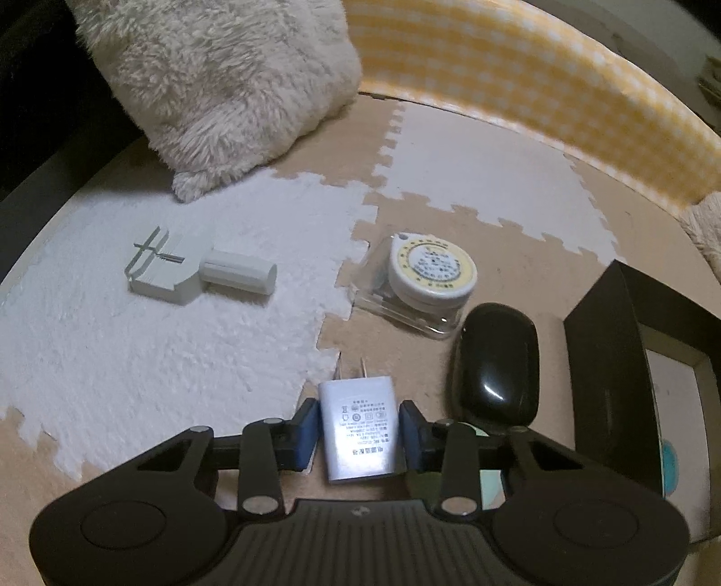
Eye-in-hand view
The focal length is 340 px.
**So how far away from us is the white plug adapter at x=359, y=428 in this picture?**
The camera is separated from the white plug adapter at x=359, y=428 by 0.138 m.

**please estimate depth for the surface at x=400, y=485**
Seen from the camera, the surface at x=400, y=485 lies at a depth of 0.151 m.

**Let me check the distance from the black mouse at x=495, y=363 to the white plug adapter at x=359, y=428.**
Straight-line distance, the black mouse at x=495, y=363 to the white plug adapter at x=359, y=428: 0.078 m.

